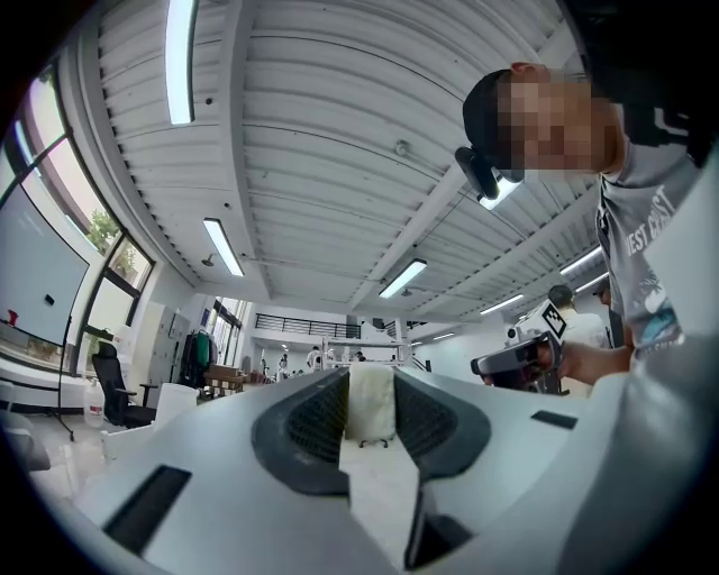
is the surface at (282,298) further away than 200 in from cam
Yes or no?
no
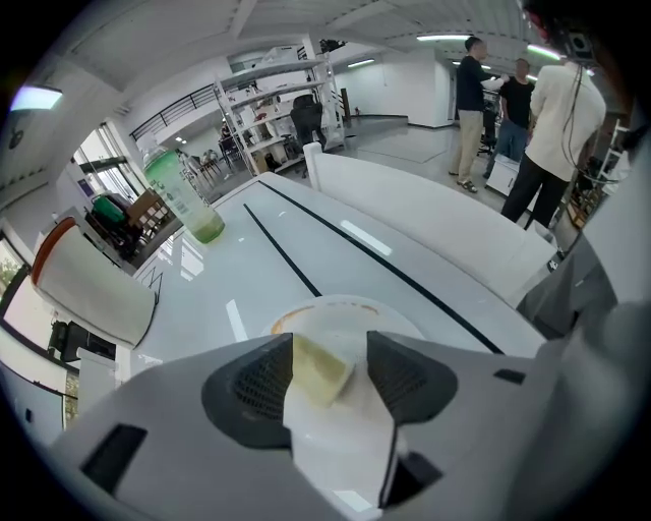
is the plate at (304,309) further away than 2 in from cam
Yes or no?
yes
